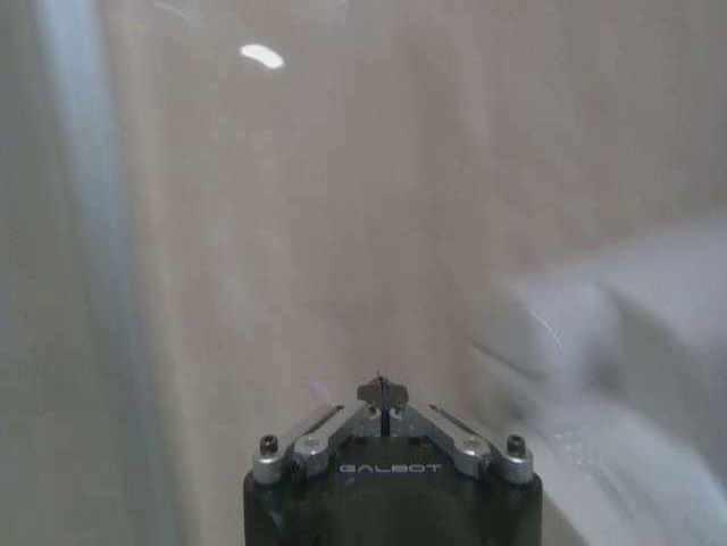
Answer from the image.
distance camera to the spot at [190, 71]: 0.43 metres.
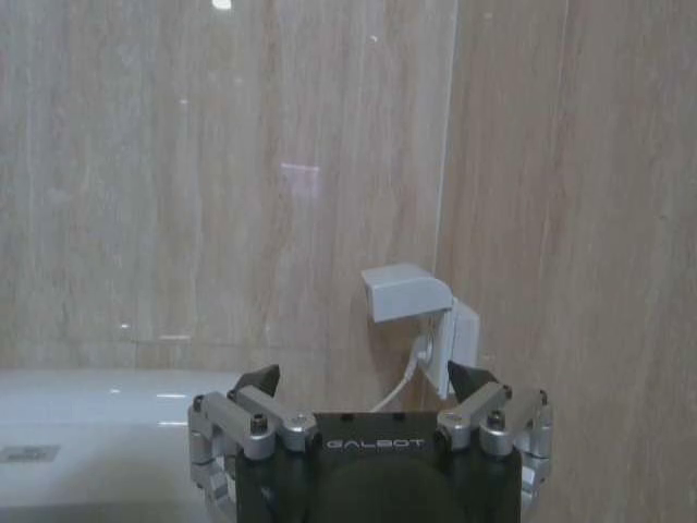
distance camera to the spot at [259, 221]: 0.53 metres.
